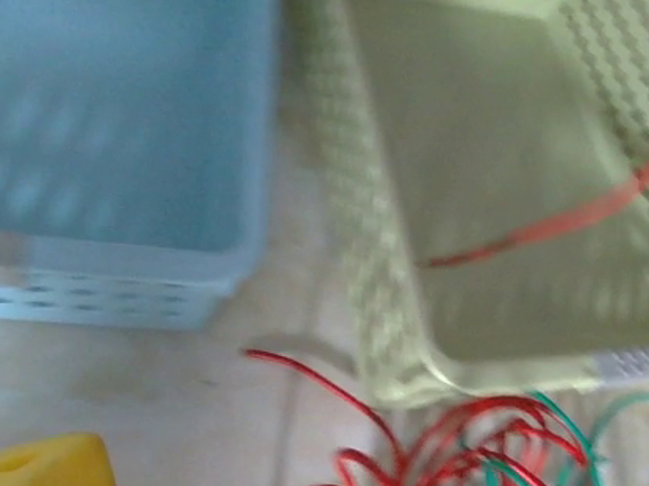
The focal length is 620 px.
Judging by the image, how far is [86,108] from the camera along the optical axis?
29.5 cm

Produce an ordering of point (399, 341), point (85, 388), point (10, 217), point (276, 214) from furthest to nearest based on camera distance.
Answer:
point (276, 214) → point (10, 217) → point (85, 388) → point (399, 341)

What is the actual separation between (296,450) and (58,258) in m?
0.12

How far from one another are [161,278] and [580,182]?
276mm

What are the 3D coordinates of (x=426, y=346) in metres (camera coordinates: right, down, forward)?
(0.032, 0.032, 0.191)

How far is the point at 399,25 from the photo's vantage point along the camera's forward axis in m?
0.39

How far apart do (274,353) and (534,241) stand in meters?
0.16

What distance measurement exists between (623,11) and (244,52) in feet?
0.83

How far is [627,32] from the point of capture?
0.36 meters

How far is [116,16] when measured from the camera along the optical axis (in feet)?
1.07

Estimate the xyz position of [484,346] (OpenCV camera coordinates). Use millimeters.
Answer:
(77, 50, 291)

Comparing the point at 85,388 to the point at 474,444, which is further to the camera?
the point at 474,444

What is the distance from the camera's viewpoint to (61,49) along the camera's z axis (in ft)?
1.01

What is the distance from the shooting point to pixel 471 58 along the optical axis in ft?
1.28

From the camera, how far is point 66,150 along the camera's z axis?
0.924 feet

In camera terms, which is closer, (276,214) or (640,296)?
(276,214)

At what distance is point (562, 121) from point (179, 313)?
27.6cm

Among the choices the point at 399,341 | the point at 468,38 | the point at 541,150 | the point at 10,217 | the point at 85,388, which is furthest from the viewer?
the point at 468,38

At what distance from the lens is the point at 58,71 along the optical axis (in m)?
0.30

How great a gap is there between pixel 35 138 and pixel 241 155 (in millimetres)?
115

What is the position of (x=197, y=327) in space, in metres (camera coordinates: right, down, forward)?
(-0.051, 0.034, 0.255)

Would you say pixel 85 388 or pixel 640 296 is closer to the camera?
pixel 85 388

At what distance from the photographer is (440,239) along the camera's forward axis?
0.31 meters
